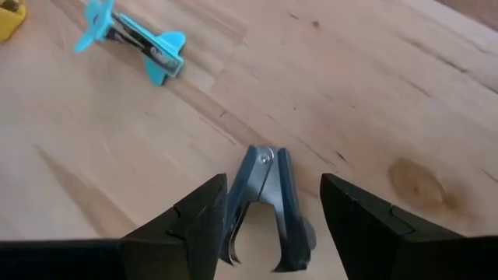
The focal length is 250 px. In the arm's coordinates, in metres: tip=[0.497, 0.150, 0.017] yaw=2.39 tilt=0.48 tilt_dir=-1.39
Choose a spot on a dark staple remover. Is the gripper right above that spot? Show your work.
Dark staple remover: pixel (263, 183)
Spot straight below the gripper: (285, 177)
Gap right in the image ≈ -0.011 m
Gap up in the image ≈ -0.003 m
Image right, in the arm's axes = (cos(yaw), sin(yaw)) = (cos(2.39), sin(2.39)) = (-0.731, 0.683)
Image up, in the arm's axes = (-sin(yaw), cos(yaw)) = (-0.683, -0.731)
Move = gap right × image right + gap up × image up = -0.011 × (-0.731, 0.683) + (-0.003) × (-0.683, -0.731) = (0.010, -0.005) m
Goal = tip + move = (0.497, 0.150) + (0.010, -0.005) = (0.507, 0.145) m
Length of the move = √(0.010² + (-0.005)²) = 0.011 m
Lined up (within 0.02 m)? 0.011 < 0.02, so yes
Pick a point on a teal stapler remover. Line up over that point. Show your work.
Teal stapler remover: pixel (111, 26)
Spot straight below the gripper: (285, 177)
Gap right in the image ≈ -0.067 m
Gap up in the image ≈ 0.067 m
Image right, in the arm's axes = (cos(yaw), sin(yaw)) = (cos(2.39), sin(2.39)) = (-0.731, 0.683)
Image up, in the arm's axes = (-sin(yaw), cos(yaw)) = (-0.683, -0.731)
Move = gap right × image right + gap up × image up = -0.067 × (-0.731, 0.683) + 0.067 × (-0.683, -0.731) = (0.003, -0.095) m
Goal = tip + move = (0.497, 0.150) + (0.003, -0.095) = (0.500, 0.055) m
Length of the move = √(0.003² + (-0.095)²) = 0.095 m
Already lined up (within 0.02 m)? 0.095 ≥ 0.02, so no
